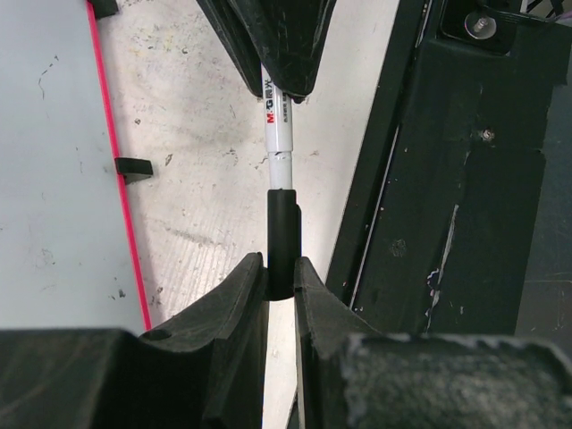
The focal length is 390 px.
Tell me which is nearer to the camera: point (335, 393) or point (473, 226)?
point (335, 393)

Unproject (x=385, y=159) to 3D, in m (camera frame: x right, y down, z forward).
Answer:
(0.088, -0.048, 0.340)

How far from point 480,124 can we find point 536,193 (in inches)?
3.08

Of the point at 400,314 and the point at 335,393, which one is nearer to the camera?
the point at 335,393

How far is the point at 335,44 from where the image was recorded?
358 millimetres

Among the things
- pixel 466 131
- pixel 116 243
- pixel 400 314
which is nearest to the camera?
pixel 116 243

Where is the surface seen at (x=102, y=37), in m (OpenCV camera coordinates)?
(-0.166, -0.160, 0.352)

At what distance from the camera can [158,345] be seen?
6.6 cm

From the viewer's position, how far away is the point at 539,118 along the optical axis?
1.140 feet

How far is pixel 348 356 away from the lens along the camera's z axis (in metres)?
0.032

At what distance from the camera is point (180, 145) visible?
0.336m

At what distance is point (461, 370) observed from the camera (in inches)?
1.23

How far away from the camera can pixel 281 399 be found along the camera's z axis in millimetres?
301

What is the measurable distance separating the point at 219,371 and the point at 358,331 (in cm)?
3.0

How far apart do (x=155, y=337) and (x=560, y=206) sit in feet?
1.228

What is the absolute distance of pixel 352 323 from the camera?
83 millimetres

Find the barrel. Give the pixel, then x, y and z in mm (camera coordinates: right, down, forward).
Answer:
[278, 134], at (-3, -28, 138)

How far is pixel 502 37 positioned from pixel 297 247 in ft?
1.124
